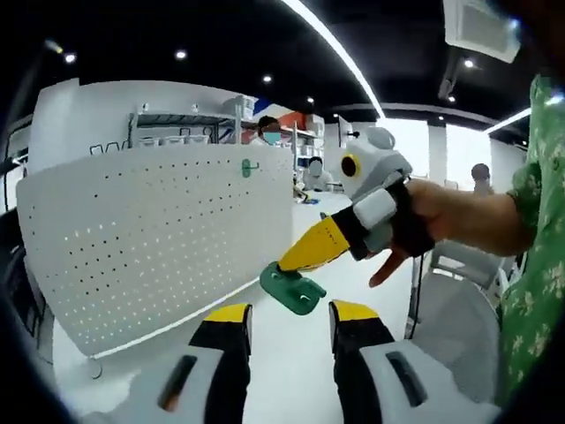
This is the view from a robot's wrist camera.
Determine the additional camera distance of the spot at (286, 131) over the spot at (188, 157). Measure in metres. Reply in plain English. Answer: Just about 3.273 m.
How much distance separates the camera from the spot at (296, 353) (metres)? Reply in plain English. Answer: The depth is 0.280 m.
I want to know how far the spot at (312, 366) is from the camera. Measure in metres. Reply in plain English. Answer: 0.250 m from the camera.
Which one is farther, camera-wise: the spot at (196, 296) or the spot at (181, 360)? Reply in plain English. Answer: The farther one is the spot at (196, 296).
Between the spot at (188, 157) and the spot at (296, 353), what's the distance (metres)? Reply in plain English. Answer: Straight line: 0.420 m.
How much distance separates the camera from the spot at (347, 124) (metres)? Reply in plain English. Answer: 2.040 m.
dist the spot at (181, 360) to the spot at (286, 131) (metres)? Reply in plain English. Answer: Straight line: 3.972 m.
